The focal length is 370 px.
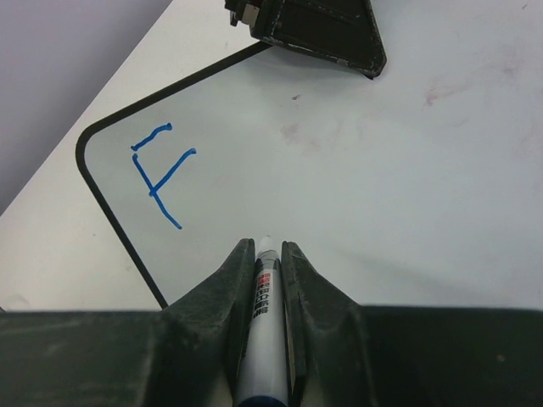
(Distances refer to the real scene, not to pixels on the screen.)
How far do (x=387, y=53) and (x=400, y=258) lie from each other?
0.156 m

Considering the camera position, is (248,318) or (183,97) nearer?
(248,318)

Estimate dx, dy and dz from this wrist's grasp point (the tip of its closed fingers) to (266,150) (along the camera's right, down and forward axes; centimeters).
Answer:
(-0.1, -5.5, 10.6)

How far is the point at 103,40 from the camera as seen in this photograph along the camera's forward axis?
0.682 meters

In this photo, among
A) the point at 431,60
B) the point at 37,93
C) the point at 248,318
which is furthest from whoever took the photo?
the point at 37,93

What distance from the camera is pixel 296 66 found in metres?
0.232

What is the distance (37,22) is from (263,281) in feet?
2.225

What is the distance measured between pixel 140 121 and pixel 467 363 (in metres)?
0.244

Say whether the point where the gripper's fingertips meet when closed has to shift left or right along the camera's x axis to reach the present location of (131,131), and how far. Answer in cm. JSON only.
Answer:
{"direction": "left", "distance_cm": 9.1}

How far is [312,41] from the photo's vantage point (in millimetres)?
205

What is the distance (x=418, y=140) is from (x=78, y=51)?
2.098 ft

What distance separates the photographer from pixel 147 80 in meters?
0.630

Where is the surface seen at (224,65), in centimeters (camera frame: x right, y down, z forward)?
(-2.9, -8.6, 23.1)

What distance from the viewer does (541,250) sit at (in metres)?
0.294

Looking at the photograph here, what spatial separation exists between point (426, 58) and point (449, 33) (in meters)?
0.019

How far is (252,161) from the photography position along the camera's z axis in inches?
10.15

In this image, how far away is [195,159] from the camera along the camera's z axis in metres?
0.255

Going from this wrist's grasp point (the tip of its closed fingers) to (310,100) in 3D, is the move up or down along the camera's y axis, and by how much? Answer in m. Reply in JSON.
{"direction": "up", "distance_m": 0.086}

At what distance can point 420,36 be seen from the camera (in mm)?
227

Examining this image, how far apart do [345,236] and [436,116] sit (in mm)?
108

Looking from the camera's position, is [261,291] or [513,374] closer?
[513,374]

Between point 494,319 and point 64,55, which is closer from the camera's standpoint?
point 494,319

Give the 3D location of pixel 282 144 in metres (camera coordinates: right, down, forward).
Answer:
(0.007, -0.040, 0.253)

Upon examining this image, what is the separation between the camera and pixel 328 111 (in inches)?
9.64

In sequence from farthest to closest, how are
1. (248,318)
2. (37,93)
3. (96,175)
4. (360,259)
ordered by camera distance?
1. (37,93)
2. (360,259)
3. (96,175)
4. (248,318)

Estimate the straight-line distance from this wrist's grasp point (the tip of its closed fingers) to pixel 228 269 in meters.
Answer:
0.042

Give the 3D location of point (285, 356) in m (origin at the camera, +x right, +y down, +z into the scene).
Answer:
(0.003, 0.035, 0.083)
